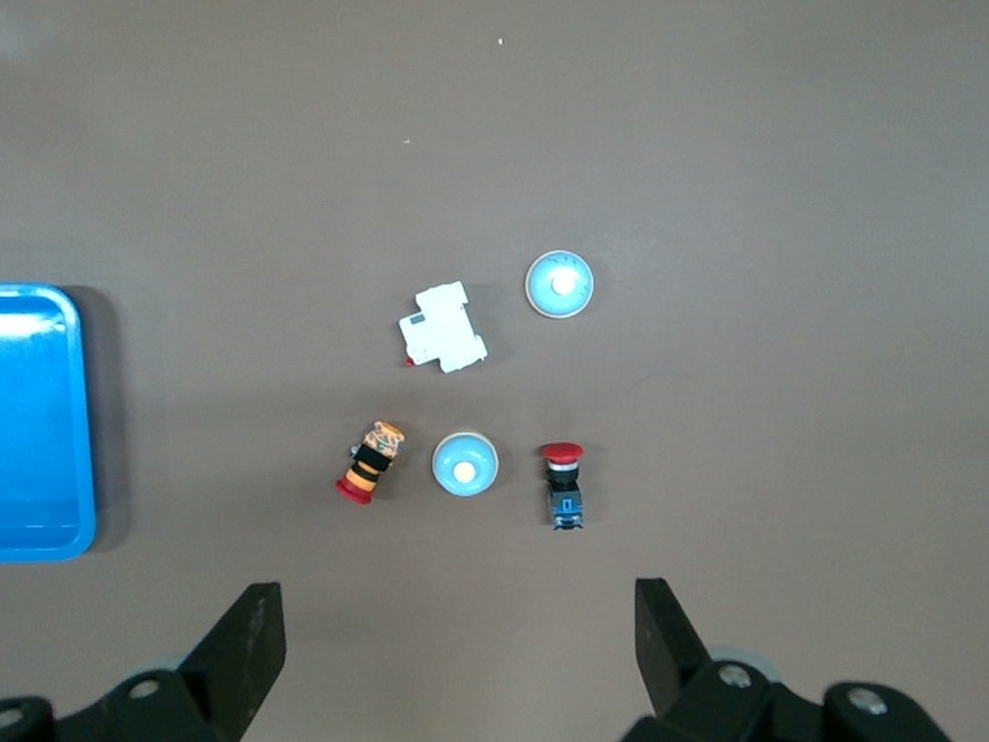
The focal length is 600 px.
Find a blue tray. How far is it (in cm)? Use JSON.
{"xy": [47, 464], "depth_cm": 58.4}
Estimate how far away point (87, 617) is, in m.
0.60
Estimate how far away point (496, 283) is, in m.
0.58
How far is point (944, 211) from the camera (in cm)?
58.1
